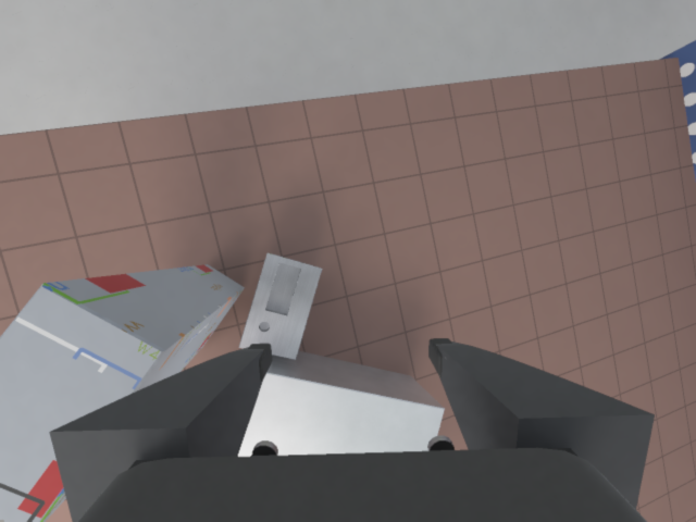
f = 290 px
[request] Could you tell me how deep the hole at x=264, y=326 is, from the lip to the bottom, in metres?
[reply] ~0.007 m.
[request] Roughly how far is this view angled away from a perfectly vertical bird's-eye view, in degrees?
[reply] ~12°.
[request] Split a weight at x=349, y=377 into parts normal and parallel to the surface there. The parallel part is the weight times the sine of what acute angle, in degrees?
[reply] ~90°.
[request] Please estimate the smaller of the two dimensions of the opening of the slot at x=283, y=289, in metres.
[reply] ~0.020 m.
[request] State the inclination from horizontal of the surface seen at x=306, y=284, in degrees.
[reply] ~0°.
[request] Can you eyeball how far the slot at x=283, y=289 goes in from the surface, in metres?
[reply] ~0.008 m.
